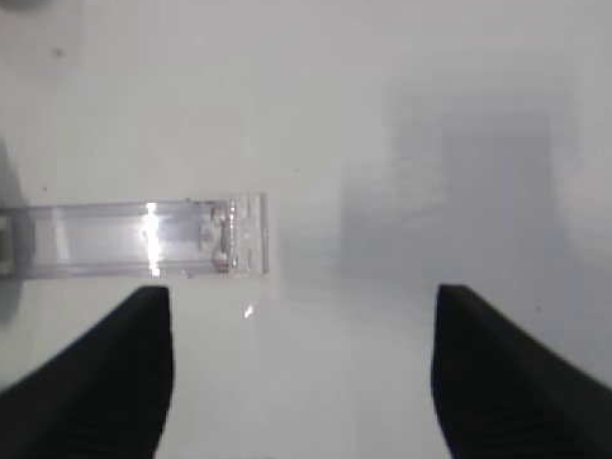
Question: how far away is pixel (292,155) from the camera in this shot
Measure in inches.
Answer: Maybe 11.6 inches.

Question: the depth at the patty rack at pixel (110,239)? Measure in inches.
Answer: About 11.7 inches.

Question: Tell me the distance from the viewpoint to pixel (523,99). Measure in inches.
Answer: It's roughly 11.4 inches from the lens.

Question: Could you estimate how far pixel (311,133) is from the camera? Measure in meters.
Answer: 0.293 meters, roughly.

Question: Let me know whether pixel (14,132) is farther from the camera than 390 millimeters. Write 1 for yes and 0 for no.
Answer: 0

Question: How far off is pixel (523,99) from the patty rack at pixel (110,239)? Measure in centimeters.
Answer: They're about 20.7 centimeters apart.

